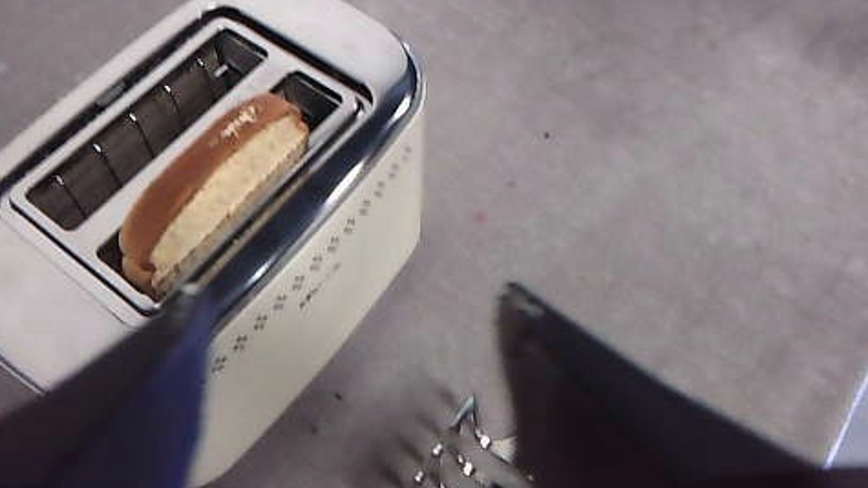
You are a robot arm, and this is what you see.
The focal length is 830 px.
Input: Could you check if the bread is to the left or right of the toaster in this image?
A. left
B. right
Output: B
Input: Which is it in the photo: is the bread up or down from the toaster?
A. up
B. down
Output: A
